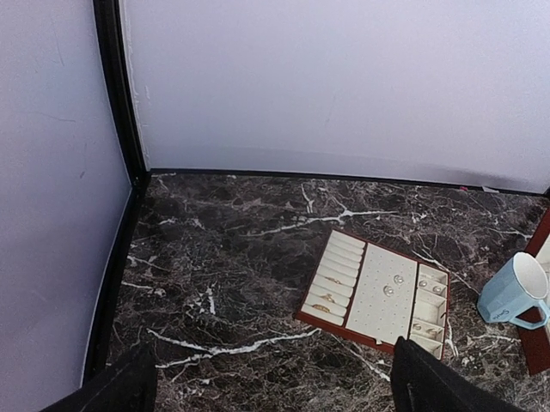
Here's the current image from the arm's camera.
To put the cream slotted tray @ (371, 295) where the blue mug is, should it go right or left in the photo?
Right
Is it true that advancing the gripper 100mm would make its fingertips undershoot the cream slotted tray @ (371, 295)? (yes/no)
Yes
